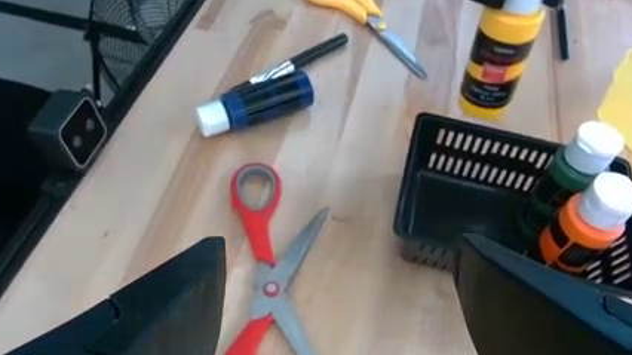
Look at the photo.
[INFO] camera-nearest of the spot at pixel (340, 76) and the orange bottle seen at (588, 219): the orange bottle seen at (588, 219)
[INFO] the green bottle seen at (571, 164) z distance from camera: 0.303m
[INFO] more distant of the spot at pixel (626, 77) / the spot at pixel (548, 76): the spot at pixel (548, 76)
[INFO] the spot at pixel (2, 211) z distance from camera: 0.606m
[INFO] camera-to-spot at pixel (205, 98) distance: 0.433m
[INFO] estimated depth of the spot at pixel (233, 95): 0.395m
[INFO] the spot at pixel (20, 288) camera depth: 0.316m
